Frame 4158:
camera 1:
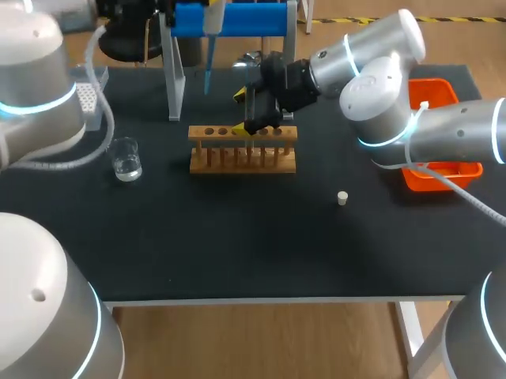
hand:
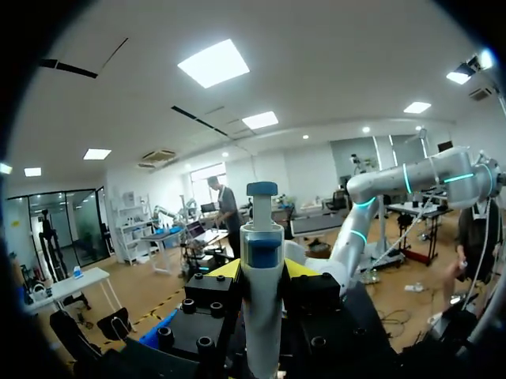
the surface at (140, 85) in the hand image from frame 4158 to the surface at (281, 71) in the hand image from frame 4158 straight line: 1.66m
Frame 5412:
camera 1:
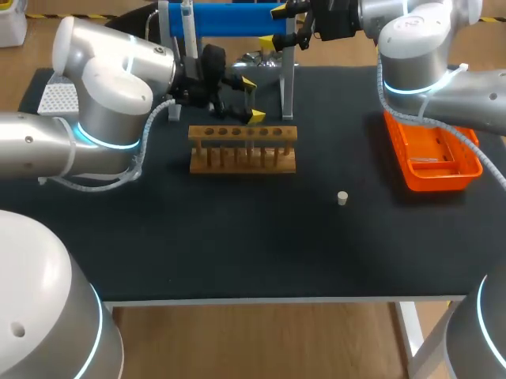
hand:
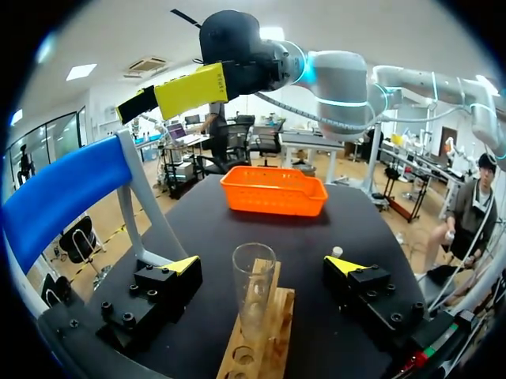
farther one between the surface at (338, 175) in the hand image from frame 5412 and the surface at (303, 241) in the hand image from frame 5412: the surface at (338, 175) in the hand image from frame 5412
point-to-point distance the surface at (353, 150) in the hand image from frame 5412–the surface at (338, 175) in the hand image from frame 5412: 1.90m
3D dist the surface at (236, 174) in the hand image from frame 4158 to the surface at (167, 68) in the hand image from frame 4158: 4.53m
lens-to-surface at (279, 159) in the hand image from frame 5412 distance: 3.58m
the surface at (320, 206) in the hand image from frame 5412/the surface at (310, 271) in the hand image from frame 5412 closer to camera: the surface at (310, 271) in the hand image from frame 5412
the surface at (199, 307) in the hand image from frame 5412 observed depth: 0.22m
